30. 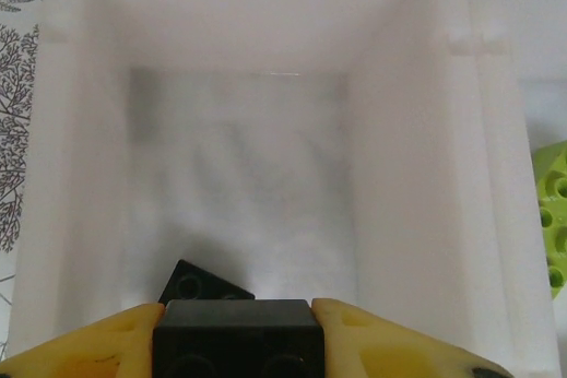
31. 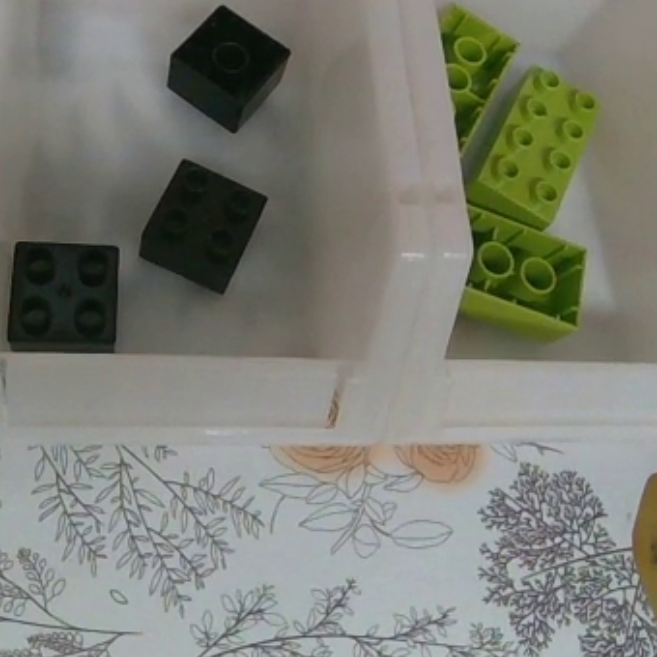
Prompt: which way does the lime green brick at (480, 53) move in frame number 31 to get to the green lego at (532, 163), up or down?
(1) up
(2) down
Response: 2

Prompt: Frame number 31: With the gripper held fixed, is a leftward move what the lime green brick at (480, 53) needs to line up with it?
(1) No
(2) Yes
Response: 2

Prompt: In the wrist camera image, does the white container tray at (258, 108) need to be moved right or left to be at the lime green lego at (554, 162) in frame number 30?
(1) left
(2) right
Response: 2

